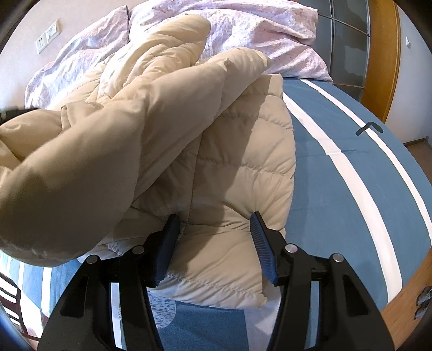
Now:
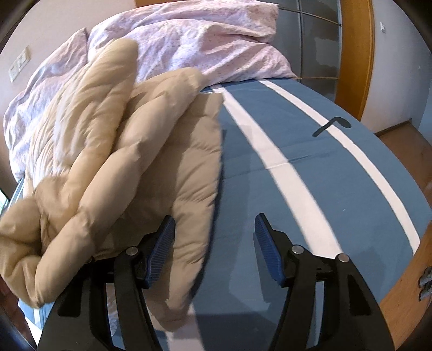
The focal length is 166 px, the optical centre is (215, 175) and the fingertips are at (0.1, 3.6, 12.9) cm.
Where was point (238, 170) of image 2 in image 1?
[302, 153]
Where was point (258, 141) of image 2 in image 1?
[314, 131]
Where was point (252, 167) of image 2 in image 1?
[311, 152]
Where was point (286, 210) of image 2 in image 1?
[347, 193]
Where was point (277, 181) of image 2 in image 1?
[337, 166]
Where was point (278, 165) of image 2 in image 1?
[334, 153]
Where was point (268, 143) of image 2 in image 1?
[322, 134]
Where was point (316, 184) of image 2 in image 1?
[365, 174]
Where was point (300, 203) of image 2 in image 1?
[357, 188]
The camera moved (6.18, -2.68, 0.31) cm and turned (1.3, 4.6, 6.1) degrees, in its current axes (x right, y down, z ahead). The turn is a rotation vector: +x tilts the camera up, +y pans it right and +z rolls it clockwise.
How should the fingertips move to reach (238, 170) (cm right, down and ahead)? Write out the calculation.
In image 1: (302, 153)
Lens distortion: too large to triangulate
Estimated depth: about 18.2 cm
Right of the camera = (x - centre x) * depth / focal length = (238 - 215) * 18.2 / 166 = 2.5 cm
Down from the camera = (y - centre y) * depth / focal length = (170 - 175) * 18.2 / 166 = -0.5 cm
From the fingertips = (right, down, depth) - fingertips = (2.5, -0.5, 18.2) - (0.1, 3.6, 12.9) = (2.4, -4.1, 5.3) cm
Between the fingers? no
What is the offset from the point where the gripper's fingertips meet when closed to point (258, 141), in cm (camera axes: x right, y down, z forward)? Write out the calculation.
In image 1: (314, 131)
Lens distortion: too large to triangulate
Estimated depth: about 21.2 cm
Right of the camera: about 5.7 cm
Down from the camera: about -4.6 cm
From the fingertips = (right, down, depth) - fingertips = (5.7, -4.6, 21.2) - (0.1, 3.6, 12.9) = (5.6, -8.2, 8.3) cm
Between the fingers? no
